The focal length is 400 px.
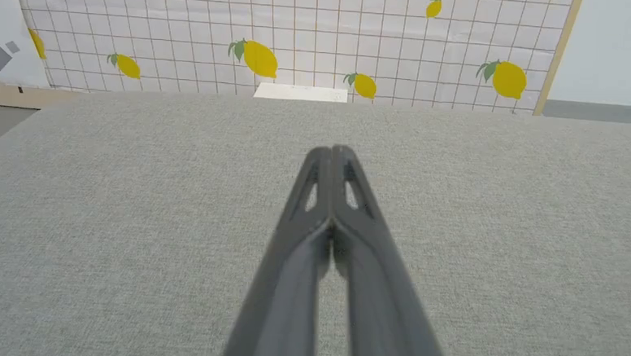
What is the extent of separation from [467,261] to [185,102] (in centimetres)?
31.9

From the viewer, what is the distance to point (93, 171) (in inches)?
12.70

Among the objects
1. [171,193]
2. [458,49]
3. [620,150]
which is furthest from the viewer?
[458,49]

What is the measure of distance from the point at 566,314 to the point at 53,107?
51.4cm

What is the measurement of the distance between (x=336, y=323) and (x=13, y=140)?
357 millimetres

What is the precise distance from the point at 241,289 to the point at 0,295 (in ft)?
0.455

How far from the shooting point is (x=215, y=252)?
0.842ft

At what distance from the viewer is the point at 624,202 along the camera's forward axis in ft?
1.010

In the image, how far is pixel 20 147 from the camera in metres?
0.363

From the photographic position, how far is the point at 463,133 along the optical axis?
1.280 ft

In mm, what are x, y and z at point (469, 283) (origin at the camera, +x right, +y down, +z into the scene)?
(92, 62, 245)

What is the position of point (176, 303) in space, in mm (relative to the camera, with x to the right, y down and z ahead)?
(-78, 69, 229)

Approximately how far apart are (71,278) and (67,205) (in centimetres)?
7.3

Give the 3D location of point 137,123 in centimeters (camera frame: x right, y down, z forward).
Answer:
(-17.6, -5.5, 38.7)

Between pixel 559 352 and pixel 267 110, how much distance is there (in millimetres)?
315

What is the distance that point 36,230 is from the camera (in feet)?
0.894

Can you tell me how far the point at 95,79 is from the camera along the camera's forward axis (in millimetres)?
988

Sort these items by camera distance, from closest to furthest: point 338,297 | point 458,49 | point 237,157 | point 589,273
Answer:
point 338,297 < point 589,273 < point 237,157 < point 458,49

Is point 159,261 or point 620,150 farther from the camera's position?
point 620,150

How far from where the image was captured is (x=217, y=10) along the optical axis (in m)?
0.850

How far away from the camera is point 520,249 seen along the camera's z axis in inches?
10.45

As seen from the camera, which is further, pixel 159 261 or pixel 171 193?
pixel 171 193

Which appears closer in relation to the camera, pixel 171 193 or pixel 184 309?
pixel 184 309
